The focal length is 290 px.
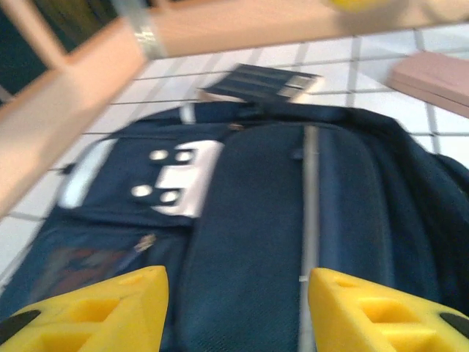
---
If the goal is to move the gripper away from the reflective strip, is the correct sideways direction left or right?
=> right
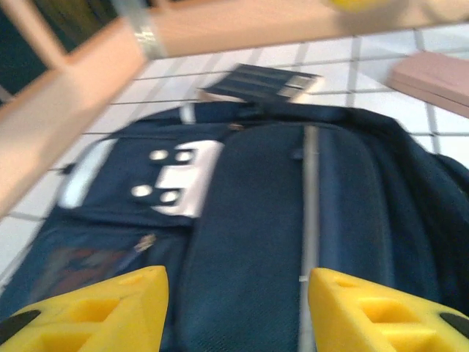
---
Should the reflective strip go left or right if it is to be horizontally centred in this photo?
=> right
